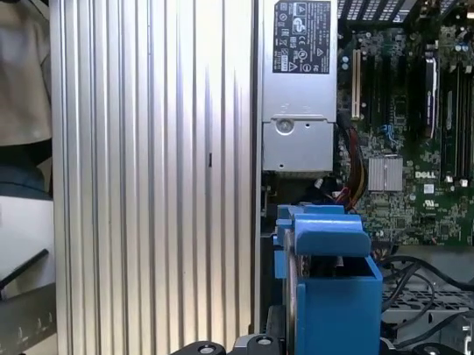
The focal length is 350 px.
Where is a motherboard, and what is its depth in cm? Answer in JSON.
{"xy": [447, 107], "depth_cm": 43.7}
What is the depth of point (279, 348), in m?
0.109
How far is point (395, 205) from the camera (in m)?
0.455
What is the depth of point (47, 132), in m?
0.638
